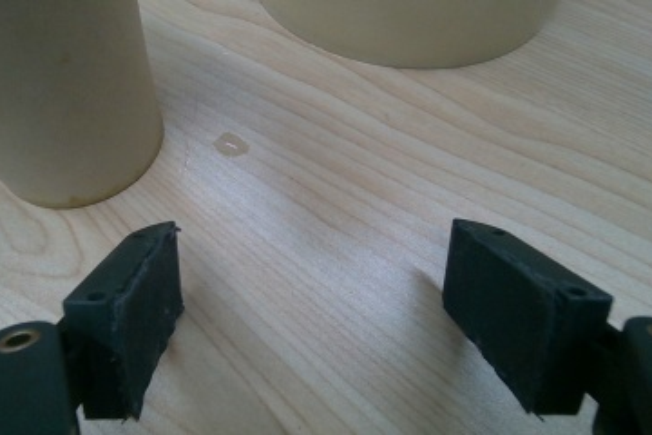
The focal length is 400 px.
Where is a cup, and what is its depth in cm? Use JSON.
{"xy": [402, 33], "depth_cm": 13.8}
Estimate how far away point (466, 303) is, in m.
0.08
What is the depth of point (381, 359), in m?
0.10
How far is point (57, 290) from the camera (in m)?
0.10
